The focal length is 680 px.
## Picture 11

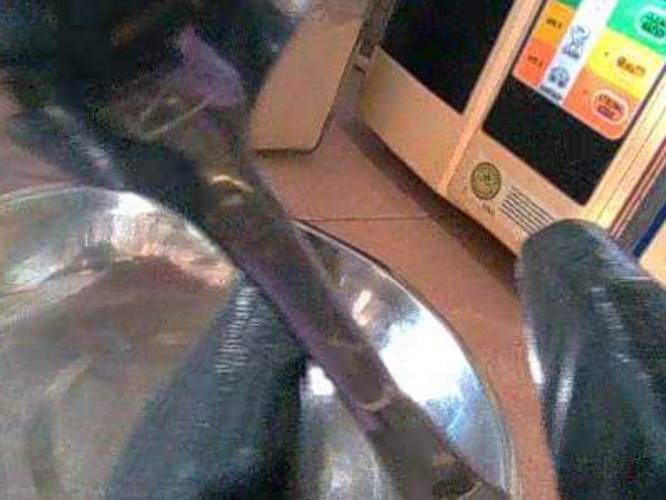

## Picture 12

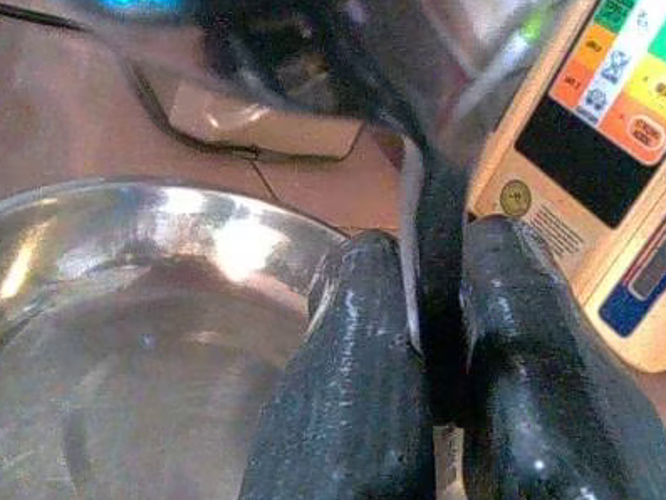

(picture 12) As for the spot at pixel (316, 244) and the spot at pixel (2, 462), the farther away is the spot at pixel (316, 244).
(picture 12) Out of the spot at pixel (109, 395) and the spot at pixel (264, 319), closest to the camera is the spot at pixel (109, 395).
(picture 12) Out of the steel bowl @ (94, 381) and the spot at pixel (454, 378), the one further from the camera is the steel bowl @ (94, 381).
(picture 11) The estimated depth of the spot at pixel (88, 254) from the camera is 227 mm.
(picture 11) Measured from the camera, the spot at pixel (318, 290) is 81 mm away.
